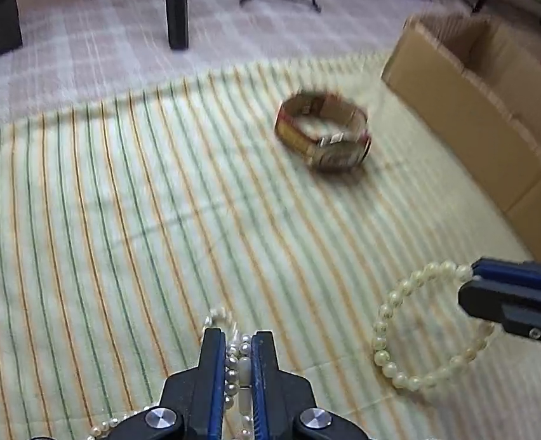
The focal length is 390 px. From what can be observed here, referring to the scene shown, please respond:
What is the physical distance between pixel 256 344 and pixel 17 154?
177 mm

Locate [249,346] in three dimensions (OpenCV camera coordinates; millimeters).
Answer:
(-6, 39, 115)

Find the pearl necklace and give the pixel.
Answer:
(234, 369)

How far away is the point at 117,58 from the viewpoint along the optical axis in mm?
255

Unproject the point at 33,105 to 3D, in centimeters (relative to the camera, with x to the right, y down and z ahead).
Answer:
(-15.0, -7.7, 21.2)

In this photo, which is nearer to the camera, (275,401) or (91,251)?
(275,401)

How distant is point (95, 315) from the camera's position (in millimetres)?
156

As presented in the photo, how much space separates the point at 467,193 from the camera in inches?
9.99

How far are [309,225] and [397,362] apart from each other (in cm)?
8.5

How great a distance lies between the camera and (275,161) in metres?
0.227

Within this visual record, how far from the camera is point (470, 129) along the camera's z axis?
24.9 centimetres

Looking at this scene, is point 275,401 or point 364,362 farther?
point 364,362

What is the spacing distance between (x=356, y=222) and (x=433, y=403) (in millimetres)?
107

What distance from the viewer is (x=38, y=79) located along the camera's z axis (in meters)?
0.227

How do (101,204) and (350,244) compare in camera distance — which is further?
(350,244)

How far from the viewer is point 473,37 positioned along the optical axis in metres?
0.335

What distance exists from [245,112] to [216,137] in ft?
0.103

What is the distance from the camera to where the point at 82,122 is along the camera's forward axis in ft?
0.696
